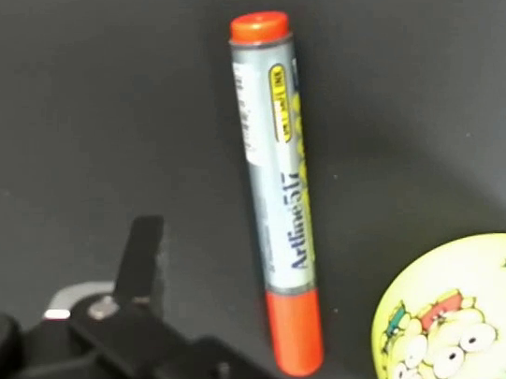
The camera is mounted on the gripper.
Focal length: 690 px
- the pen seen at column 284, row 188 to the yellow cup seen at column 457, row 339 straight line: 6.8 centimetres
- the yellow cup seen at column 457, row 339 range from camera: 20.2 centimetres
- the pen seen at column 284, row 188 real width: 1.8 centimetres
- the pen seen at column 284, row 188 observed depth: 21.9 centimetres
